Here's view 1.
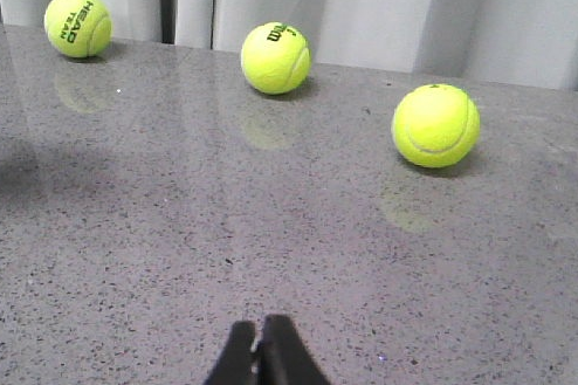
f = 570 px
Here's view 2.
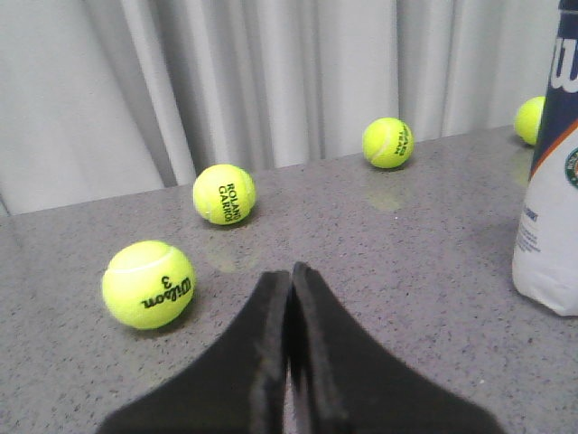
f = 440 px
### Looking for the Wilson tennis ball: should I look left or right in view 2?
left

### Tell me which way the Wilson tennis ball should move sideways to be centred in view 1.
left

